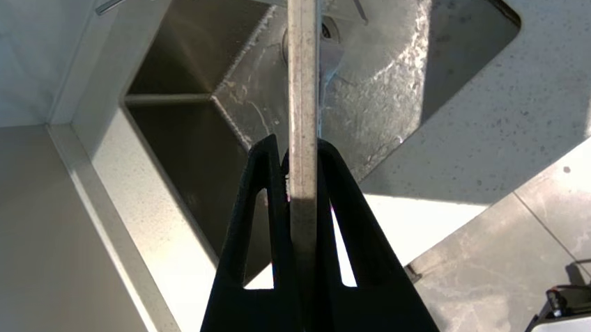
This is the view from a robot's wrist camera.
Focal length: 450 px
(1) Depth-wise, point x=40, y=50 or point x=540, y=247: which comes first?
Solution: point x=40, y=50
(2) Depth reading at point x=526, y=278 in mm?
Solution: 1163
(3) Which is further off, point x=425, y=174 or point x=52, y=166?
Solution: point x=52, y=166
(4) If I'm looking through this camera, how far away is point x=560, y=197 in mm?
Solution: 1097
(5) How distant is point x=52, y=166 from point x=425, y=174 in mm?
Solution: 758
